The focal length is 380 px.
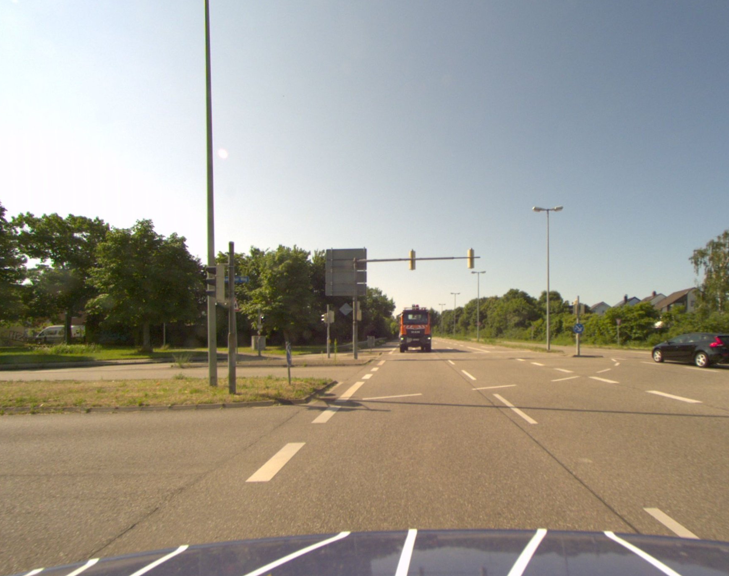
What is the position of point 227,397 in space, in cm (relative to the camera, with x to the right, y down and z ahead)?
(-304, 250, 889)

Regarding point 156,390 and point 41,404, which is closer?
point 41,404

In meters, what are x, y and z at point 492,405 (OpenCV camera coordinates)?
(2.84, 2.56, 7.86)

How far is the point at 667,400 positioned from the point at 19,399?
1547 cm

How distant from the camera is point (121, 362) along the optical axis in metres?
25.0

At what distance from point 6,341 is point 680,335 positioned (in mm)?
76630

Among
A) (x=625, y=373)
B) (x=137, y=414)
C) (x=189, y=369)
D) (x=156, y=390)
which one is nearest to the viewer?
(x=137, y=414)

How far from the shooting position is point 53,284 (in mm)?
42342

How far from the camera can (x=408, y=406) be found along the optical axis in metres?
8.17

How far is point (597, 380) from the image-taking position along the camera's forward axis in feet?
35.6

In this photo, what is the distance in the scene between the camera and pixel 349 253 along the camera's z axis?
23867mm

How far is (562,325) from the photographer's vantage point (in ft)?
198

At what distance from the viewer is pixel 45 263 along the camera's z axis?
4937 centimetres

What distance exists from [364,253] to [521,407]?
17.0 meters

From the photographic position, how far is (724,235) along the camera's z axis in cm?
3641

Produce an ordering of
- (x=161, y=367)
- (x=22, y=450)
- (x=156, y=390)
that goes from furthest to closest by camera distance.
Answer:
(x=161, y=367), (x=156, y=390), (x=22, y=450)

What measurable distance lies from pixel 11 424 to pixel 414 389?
8644 millimetres

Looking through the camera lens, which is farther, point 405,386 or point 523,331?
point 523,331

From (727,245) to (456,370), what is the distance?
40939 millimetres

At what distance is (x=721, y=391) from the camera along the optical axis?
8.06m

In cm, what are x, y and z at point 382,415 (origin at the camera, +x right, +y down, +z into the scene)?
(38, 255, 739)

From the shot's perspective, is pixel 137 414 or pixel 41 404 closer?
pixel 137 414

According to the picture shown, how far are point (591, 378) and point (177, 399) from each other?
1197 centimetres
